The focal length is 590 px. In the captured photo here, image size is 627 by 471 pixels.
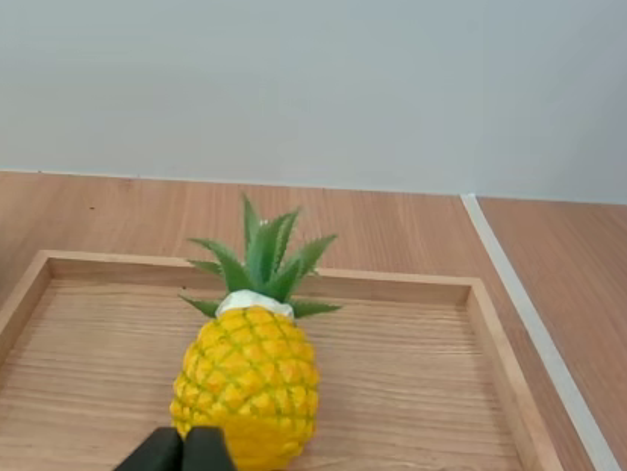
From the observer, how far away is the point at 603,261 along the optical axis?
42.6cm

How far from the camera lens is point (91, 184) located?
461 millimetres

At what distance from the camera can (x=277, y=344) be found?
22.6 centimetres

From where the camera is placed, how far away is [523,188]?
0.50 meters

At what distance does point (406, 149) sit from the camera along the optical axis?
0.47 metres

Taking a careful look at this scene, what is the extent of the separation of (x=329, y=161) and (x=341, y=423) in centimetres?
25.5

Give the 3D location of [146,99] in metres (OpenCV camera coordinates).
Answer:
(-0.127, -0.103, 0.444)

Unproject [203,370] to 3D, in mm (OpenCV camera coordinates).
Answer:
(-41, 51, 215)

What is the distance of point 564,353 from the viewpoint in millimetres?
336

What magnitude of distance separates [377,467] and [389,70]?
29.4 centimetres

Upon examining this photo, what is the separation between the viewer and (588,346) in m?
0.34

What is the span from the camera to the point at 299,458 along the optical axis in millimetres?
247

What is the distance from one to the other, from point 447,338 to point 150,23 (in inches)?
11.50

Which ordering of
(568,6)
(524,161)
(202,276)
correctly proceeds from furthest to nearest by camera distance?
(524,161)
(568,6)
(202,276)

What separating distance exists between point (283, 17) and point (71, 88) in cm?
16.6

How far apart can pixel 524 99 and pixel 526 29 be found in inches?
1.95

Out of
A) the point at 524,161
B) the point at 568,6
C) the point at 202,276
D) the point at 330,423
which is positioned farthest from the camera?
the point at 524,161

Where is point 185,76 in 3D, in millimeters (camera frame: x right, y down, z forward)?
(-95, -117, 437)

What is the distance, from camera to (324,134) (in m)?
0.47

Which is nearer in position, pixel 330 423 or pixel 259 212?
pixel 330 423

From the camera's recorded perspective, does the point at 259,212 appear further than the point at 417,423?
Yes

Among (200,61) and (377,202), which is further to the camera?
(377,202)

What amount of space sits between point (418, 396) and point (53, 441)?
171mm
